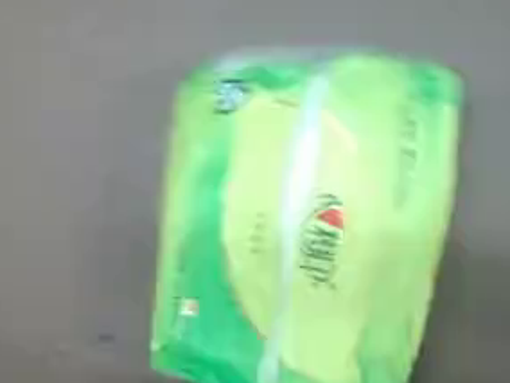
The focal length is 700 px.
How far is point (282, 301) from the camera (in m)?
0.254
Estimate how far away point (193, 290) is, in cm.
26.8
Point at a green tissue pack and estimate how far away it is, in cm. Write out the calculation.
Position in the image: (309, 180)
Endpoints: (163, 208), (443, 248)
Size in pixels = √((443 - 163)² + (248 - 208)²) = 283 px
Real size ≈ 10.6 cm
Depth = focal length · real size / size in pixels = 700 · 10.6 / 283 = 26.2 cm
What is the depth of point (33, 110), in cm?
33.7
